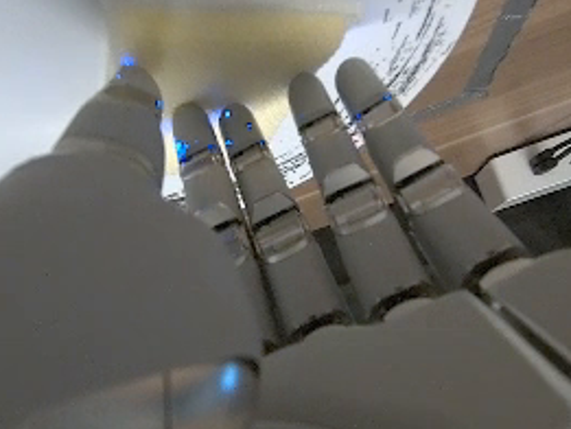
<question>What is the distance between the camera and the spot at pixel (125, 40)?
[1] 29.9 centimetres
[2] 44.0 centimetres
[3] 13.9 centimetres
[4] 20.4 centimetres</question>
<answer>3</answer>
<question>Is the spot at pixel (532, 112) further back in the scene than the spot at pixel (534, 9)?
[1] Yes
[2] No</question>
<answer>1</answer>
<question>I need to know which is nearer the camera, the spot at pixel (184, 90) or the spot at pixel (563, 130).
[1] the spot at pixel (184, 90)
[2] the spot at pixel (563, 130)</question>
<answer>1</answer>
